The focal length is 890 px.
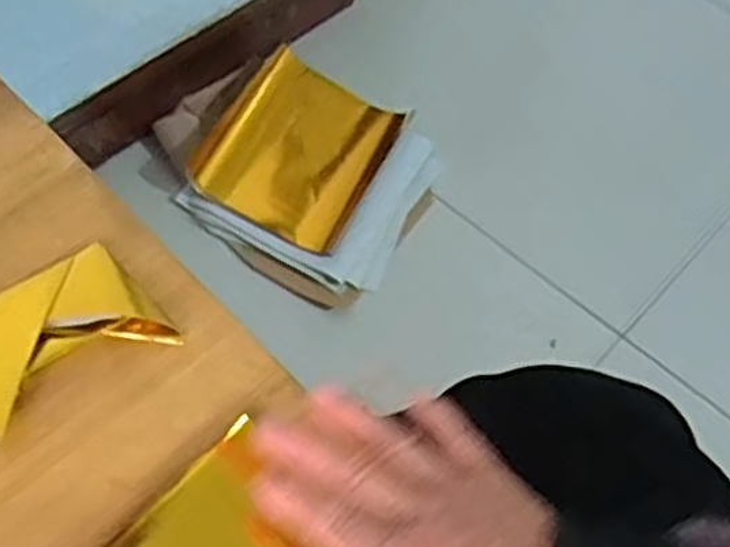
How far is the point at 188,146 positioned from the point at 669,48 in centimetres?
74.3

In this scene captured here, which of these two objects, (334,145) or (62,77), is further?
(334,145)

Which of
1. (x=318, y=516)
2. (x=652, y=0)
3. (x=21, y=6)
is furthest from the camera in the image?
(x=652, y=0)

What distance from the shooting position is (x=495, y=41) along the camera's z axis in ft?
4.532

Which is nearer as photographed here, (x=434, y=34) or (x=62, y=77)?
(x=62, y=77)

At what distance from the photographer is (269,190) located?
3.424 ft

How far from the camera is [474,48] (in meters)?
1.387

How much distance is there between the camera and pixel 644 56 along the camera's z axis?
4.519 ft

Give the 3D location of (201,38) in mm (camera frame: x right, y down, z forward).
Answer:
(-201, -289, 1070)

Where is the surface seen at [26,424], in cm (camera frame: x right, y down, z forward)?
(-16.2, 7.3, 41.2)

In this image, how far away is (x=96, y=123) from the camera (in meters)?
1.024

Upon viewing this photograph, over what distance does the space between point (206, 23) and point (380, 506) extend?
2.728 feet

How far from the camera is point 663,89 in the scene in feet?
4.563

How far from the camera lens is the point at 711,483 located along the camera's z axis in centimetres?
47.0

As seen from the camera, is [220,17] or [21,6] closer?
[21,6]

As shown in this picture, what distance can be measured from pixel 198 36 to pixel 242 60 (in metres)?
0.080

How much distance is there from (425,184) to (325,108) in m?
0.158

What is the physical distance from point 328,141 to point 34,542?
76.5 cm

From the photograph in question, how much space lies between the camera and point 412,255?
103.9 cm

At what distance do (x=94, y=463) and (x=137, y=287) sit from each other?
0.320 feet

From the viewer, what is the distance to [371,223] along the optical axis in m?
1.041

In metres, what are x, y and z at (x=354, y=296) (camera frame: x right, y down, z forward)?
(-0.013, 0.026, 1.011)

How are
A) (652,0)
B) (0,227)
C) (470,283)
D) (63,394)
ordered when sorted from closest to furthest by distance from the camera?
1. (63,394)
2. (0,227)
3. (470,283)
4. (652,0)
